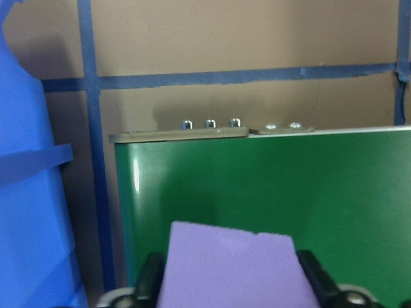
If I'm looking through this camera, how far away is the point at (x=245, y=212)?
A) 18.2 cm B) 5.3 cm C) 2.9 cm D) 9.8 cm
A) 18.2 cm

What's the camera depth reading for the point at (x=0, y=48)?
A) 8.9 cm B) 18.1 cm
B) 18.1 cm

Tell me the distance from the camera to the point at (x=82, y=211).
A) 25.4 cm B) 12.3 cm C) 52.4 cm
A) 25.4 cm

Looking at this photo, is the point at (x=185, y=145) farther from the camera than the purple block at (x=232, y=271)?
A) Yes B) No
A) Yes

